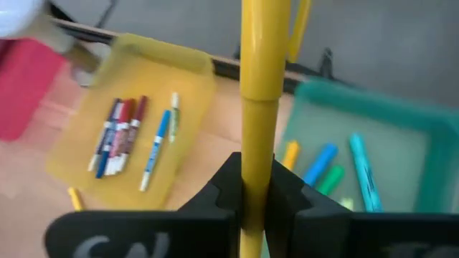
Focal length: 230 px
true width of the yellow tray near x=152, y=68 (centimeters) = 20
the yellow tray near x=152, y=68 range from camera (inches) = 17
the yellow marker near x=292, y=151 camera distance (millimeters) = 323
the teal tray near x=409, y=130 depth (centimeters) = 29
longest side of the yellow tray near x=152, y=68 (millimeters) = 284
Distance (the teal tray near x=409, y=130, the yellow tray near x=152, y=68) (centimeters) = 42
